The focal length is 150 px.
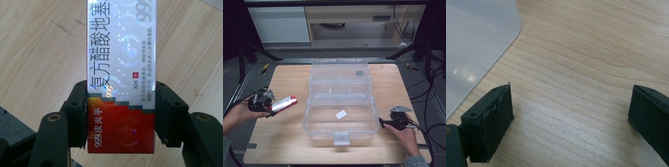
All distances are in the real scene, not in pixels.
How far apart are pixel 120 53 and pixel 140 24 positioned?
17 mm

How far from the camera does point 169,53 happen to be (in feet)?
0.642

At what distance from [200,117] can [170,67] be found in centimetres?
13.8

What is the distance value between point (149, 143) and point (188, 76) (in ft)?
0.462

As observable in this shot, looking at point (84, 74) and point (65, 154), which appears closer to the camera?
point (65, 154)

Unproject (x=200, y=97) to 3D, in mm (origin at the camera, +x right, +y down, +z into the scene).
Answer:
(110, 17, 192)

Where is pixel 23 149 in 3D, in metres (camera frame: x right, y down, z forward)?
(-0.036, 0.028, 0.061)

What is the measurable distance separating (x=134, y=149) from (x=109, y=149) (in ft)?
0.045

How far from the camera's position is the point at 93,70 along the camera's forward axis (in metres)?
0.078

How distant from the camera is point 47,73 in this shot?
21.3 centimetres

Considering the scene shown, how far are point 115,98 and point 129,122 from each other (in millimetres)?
15

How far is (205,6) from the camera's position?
0.632 feet

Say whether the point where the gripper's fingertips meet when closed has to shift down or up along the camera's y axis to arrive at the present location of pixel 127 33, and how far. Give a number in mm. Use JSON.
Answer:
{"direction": "up", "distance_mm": 32}

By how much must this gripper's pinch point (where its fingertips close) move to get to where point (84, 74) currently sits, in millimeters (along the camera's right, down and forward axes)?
(-40, -20, 93)

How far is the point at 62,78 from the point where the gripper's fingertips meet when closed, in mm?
122

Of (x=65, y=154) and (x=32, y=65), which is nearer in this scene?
(x=65, y=154)

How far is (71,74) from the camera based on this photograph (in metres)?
0.209

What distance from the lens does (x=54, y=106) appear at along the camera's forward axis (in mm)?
212

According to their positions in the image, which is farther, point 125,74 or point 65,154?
point 125,74

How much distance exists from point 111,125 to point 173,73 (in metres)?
0.144

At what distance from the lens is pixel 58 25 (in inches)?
8.31

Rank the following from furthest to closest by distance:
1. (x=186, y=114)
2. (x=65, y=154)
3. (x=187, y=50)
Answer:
(x=187, y=50)
(x=186, y=114)
(x=65, y=154)

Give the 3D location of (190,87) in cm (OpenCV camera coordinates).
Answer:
(9.8, 0.5, 19.3)

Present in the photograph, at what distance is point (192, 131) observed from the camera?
6.4 cm

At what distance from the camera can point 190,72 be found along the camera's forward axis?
19.3 centimetres

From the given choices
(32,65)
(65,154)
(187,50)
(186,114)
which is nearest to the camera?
(65,154)

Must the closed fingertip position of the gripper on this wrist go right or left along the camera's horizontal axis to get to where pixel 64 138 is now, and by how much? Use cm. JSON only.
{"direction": "left", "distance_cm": 2.0}
